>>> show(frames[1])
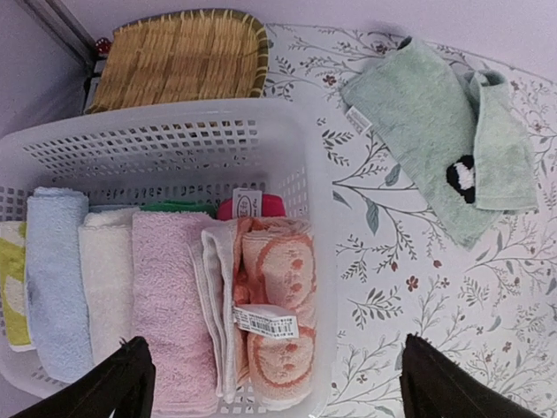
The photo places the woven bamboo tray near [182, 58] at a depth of thirty-two centimetres.
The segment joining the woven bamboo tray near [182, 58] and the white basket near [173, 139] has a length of fourteen centimetres.
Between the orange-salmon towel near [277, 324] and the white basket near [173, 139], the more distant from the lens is the white basket.
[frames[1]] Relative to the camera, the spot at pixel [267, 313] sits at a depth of sixteen centimetres.
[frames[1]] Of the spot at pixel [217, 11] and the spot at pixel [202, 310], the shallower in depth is the spot at pixel [202, 310].
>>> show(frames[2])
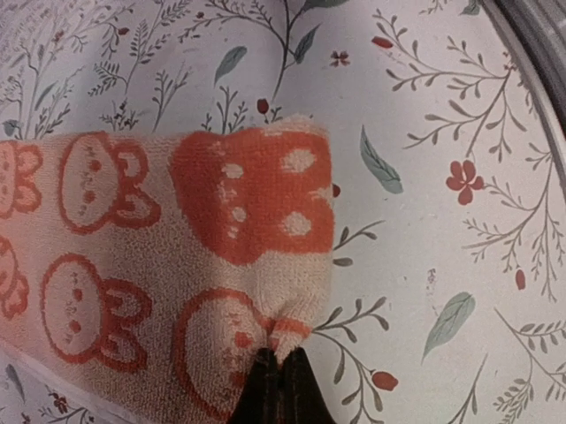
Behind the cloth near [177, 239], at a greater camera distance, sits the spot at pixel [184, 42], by four centimetres.
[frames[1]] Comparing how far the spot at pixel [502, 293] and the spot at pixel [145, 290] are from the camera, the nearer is the spot at pixel [145, 290].
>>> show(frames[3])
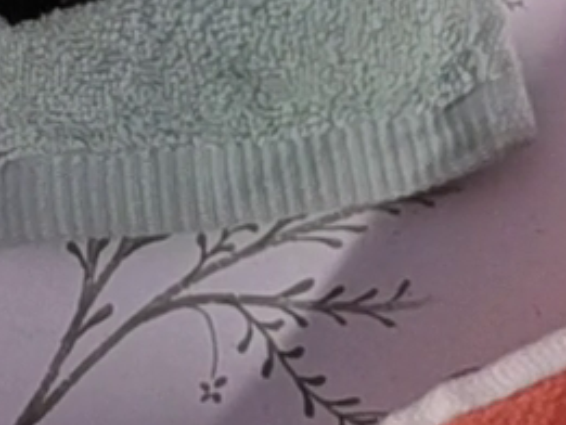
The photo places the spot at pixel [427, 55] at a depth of twelve centimetres.
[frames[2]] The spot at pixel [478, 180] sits eleven centimetres from the camera.
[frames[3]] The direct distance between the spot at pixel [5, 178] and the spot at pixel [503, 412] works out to nine centimetres.
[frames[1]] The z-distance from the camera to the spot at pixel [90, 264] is twenty-one centimetres.
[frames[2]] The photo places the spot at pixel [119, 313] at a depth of ten centimetres.
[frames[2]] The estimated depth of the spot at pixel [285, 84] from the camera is thirteen centimetres.
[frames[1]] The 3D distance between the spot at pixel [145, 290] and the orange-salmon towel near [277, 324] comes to ten centimetres.
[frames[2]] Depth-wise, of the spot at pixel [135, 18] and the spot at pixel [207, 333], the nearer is the spot at pixel [207, 333].
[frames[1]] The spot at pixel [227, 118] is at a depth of twenty-three centimetres.
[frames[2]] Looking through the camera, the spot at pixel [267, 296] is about ten centimetres away.
